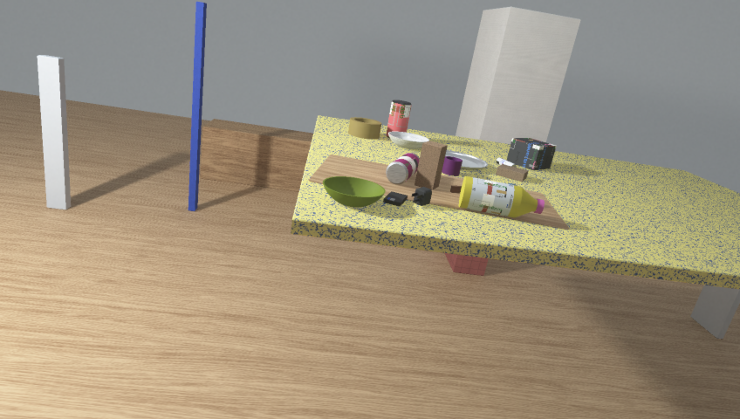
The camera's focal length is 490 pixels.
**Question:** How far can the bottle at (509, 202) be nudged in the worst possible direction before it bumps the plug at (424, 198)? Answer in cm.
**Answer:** 6.2 cm.

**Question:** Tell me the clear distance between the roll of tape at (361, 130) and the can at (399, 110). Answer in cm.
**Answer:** 3.0 cm.

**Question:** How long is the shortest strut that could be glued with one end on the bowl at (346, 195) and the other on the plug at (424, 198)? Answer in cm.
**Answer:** 6.1 cm.

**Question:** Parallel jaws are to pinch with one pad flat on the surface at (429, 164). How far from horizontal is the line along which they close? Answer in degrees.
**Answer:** 0 deg.

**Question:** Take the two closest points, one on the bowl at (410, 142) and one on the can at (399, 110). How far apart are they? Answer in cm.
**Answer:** 2.2 cm.

